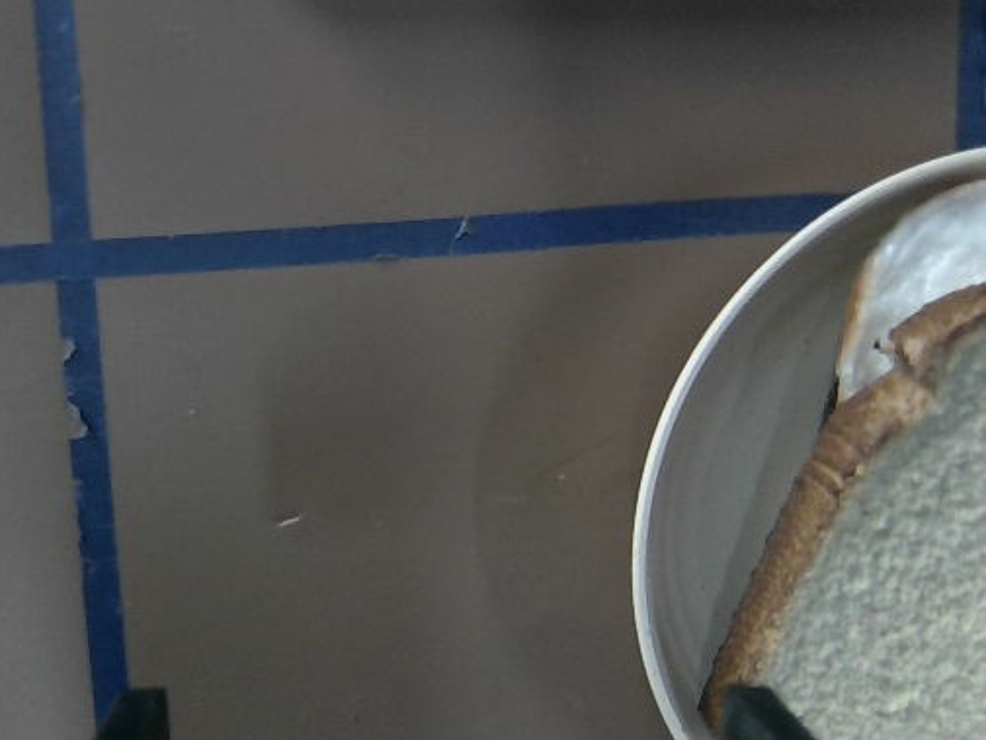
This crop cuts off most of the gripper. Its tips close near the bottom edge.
the bread crust at pixel (893, 403) fingertip range: 12.4 cm
